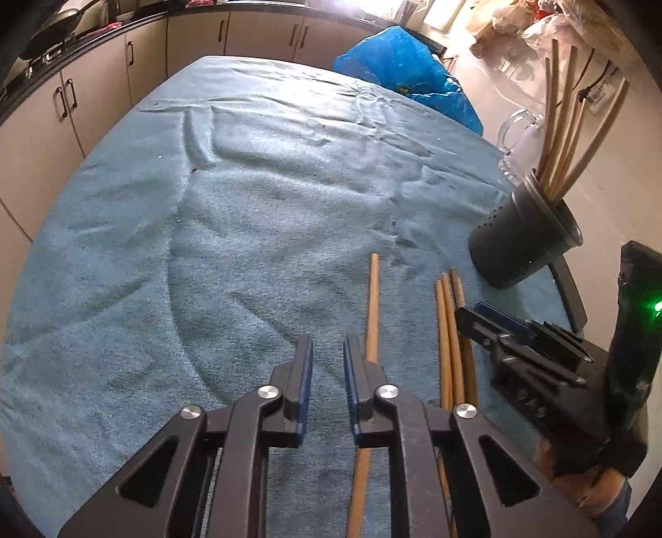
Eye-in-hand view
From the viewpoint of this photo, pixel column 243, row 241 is 0.155 metres away.
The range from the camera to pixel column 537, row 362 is 0.098 metres.
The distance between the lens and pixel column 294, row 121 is 0.233 metres.
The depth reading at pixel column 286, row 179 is 0.190 metres.
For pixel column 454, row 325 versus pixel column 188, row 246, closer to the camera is pixel column 188, row 246.
